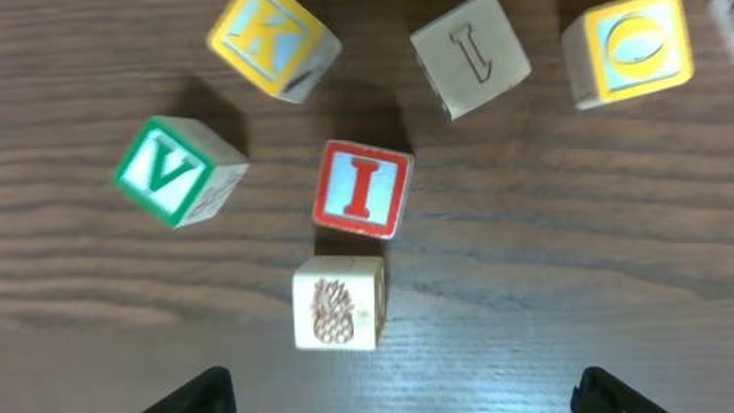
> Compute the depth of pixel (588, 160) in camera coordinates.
18 cm
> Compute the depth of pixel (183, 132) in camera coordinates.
18 cm
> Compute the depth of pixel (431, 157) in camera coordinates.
19 cm
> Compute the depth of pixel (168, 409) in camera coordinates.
8 cm
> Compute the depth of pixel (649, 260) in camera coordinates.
18 cm
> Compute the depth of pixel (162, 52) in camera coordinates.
20 cm
